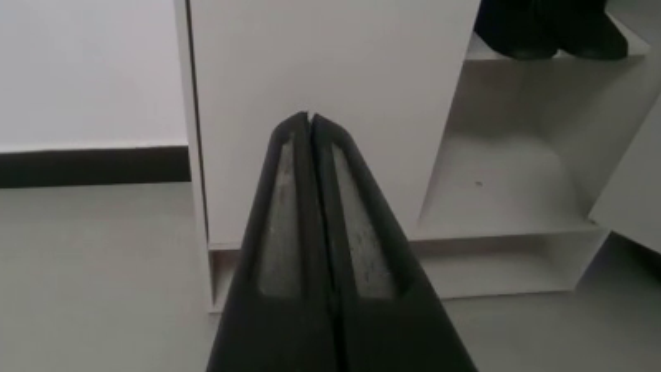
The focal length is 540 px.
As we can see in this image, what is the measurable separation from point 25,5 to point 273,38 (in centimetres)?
39.4

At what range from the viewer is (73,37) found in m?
0.645

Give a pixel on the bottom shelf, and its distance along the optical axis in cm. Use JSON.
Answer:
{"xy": [508, 182], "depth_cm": 71.5}

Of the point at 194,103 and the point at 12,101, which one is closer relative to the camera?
the point at 194,103

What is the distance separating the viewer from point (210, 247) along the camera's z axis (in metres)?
0.566

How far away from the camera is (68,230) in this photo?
2.415 feet

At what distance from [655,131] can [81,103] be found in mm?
683

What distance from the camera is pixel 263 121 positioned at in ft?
1.526

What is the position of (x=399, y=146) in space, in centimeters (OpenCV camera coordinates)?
(6.3, -3.8, 52.3)

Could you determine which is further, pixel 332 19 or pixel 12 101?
pixel 12 101

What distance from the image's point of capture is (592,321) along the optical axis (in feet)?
2.458

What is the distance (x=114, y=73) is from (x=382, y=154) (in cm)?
39.5

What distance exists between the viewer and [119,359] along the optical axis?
624 millimetres

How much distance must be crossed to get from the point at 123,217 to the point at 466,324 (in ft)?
1.617

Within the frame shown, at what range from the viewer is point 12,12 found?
60.7 cm

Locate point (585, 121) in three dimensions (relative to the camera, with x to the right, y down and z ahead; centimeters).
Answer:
(30.7, -8.0, 69.2)

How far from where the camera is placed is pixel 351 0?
0.408 m
